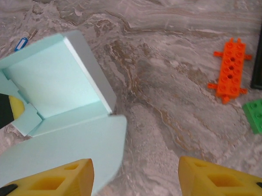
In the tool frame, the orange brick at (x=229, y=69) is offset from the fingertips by 16.0 centimeters right, 0.2 centimeters up and 20.9 centimeters forward.
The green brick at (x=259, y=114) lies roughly 23.7 centimeters from the fingertips.
